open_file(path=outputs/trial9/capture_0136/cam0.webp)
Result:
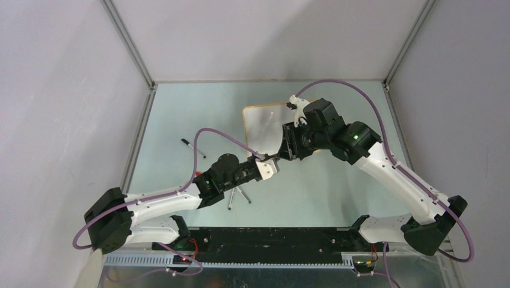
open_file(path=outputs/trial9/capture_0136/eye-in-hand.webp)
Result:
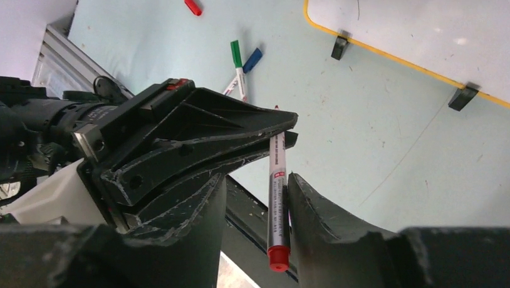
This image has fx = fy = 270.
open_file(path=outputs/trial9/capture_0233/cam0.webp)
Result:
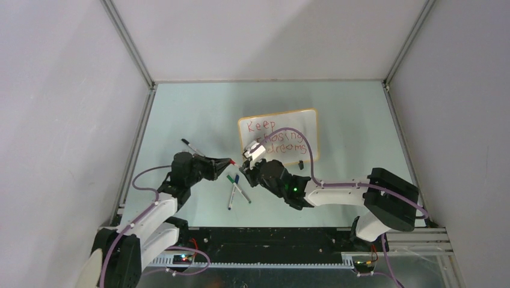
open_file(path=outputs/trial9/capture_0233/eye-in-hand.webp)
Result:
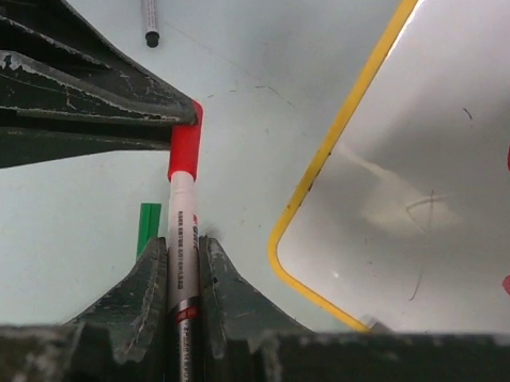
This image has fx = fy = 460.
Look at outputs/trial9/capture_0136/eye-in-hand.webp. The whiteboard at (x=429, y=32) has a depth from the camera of 27.3 cm.
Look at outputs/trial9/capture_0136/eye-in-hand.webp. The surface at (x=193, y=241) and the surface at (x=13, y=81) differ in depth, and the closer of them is the surface at (x=193, y=241).
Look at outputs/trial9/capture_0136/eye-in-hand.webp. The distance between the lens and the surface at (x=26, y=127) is 18.3 cm.
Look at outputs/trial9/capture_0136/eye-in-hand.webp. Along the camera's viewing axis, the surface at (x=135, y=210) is 15.2 cm out.
